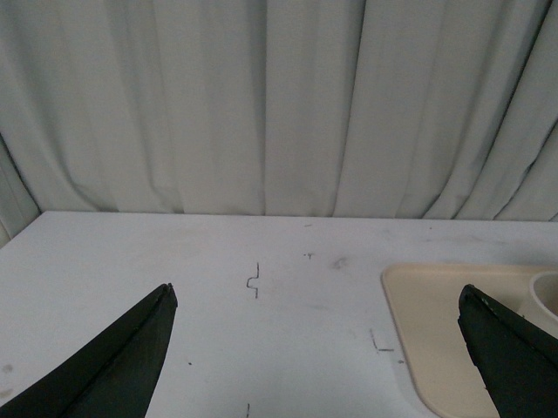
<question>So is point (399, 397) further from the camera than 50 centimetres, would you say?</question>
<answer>Nope.</answer>
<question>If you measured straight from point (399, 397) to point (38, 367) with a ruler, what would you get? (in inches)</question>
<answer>I get 14.2 inches.</answer>
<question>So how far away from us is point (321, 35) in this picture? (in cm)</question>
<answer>That's 42.0 centimetres.</answer>
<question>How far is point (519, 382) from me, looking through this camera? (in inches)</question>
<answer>Maybe 3.1 inches.</answer>
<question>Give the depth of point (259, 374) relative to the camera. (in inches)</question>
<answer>The depth is 13.8 inches.</answer>
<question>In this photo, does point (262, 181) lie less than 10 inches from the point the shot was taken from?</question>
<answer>Nope.</answer>
